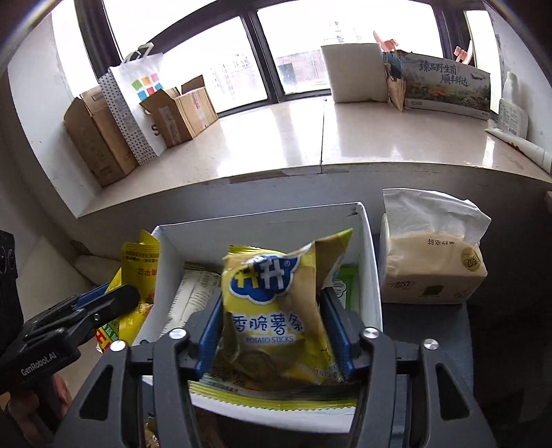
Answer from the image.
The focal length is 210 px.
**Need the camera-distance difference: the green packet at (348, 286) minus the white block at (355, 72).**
Roughly -13.8 cm

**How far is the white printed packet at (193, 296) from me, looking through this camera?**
Roughly 27.4 cm

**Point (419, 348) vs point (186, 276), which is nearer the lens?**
Point (419, 348)

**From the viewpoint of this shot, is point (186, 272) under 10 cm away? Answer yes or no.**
No

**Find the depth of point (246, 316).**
Roughly 9.7 cm

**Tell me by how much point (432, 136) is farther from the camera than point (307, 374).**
Roughly 17.0 cm

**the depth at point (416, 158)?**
Roughly 22.3 cm

